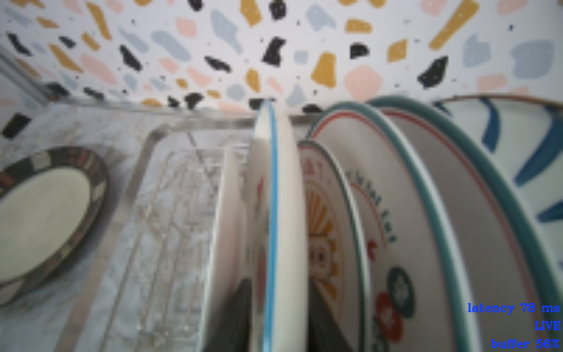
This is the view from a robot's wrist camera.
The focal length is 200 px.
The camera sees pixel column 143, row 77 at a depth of thirty-nine centimetres.
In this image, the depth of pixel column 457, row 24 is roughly twenty-three centimetres.
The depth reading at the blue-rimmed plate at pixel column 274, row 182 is six centimetres.
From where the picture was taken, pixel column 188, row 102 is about forty-two centimetres away.
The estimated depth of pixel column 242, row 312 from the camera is seven centimetres.
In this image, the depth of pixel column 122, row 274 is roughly twenty-five centimetres.
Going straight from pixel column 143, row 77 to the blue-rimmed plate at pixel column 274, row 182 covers forty-five centimetres.
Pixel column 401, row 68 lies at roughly twenty-eight centimetres from the camera.
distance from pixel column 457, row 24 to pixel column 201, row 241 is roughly forty centimetres
